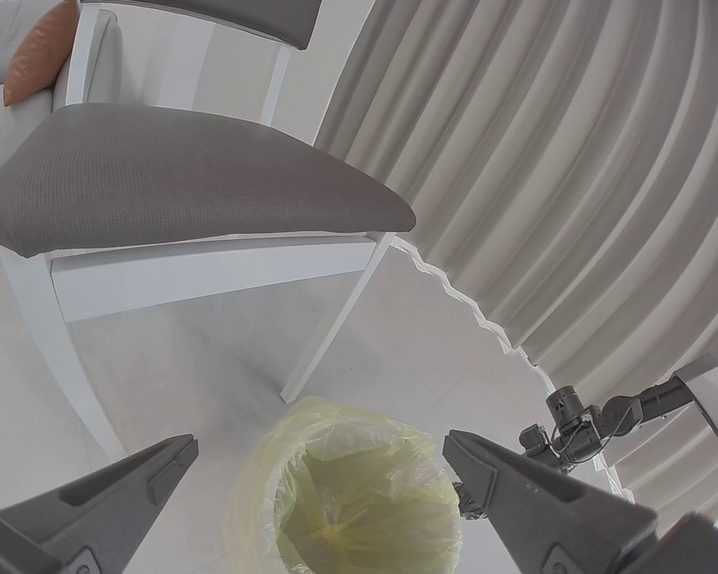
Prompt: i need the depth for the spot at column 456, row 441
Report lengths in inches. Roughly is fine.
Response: The camera is 3 inches from the spot at column 456, row 441.

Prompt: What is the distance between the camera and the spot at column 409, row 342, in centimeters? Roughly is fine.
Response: It's roughly 91 centimeters from the lens.

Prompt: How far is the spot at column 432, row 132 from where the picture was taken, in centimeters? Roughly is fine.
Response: I'd say 142 centimeters.

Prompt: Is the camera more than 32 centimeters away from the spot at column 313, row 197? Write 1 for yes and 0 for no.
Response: 0

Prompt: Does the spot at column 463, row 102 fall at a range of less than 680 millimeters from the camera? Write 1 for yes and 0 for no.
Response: 0

